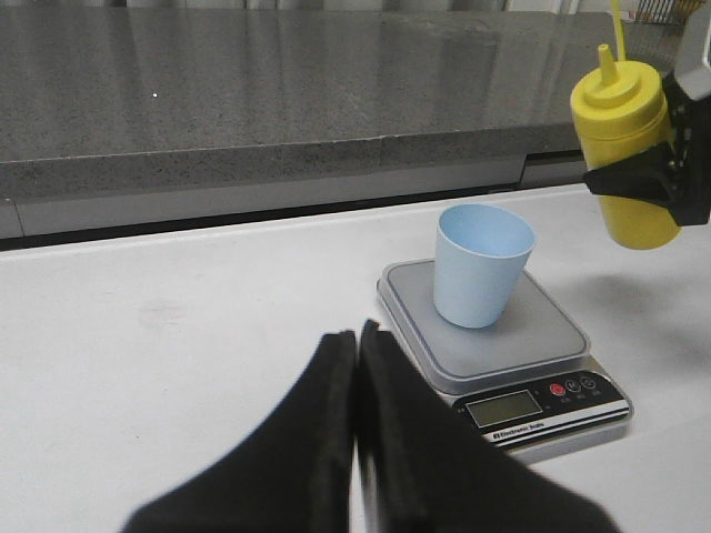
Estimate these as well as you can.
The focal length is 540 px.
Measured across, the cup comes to 6.6 centimeters.
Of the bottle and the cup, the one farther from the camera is the cup.
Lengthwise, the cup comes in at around 9.9 centimeters.
